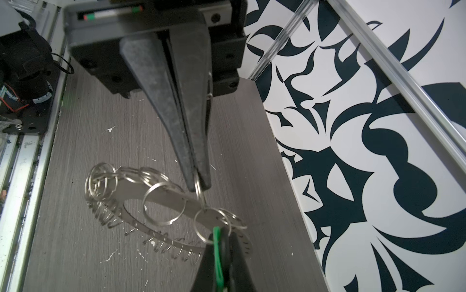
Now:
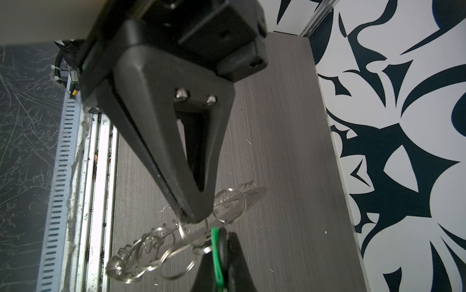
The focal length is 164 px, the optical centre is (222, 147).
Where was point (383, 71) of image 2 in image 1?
[312, 107]
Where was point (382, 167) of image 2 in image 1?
[325, 183]
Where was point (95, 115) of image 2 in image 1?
[12, 136]
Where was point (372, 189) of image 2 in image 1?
[321, 204]
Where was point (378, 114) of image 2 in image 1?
[315, 140]
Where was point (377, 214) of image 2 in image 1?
[329, 227]
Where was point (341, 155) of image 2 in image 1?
[293, 177]
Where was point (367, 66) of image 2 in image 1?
[301, 104]
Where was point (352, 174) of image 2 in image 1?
[303, 193]
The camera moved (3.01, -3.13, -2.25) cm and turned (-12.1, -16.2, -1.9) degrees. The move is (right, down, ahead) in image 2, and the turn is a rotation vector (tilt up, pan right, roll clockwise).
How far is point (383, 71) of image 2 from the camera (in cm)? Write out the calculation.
In image 1: (312, 107)
Lens distortion: small
Corrected for the turn = (312, 107) rotated by (12.1, 16.2, 1.9) degrees = (402, 57)
Shift in x = 402 - 383 = 19 px
Pixels from centre = 402 - 222 = 180 px
Depth = (focal length × move right - pixels from centre × move ahead) / shift = (164 × 3.01 - 180 × (-2.25)) / 19 = (493.64 - (-405)) / 19 = 898.64 / 19 = 47.3 cm
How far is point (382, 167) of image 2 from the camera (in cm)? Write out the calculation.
In image 1: (325, 183)
Lens distortion: small
Corrected for the turn = (325, 183) rotated by (12.1, 16.2, 1.9) degrees = (400, 157)
Shift in x = 400 - 382 = 18 px
Pixels from centre = 400 - 222 = 178 px
Depth = (focal length × move right - pixels from centre × move ahead) / shift = (164 × 3.01 - 178 × (-2.25)) / 18 = (493.64 - (-400.5)) / 18 = 894.14 / 18 = 49.7 cm
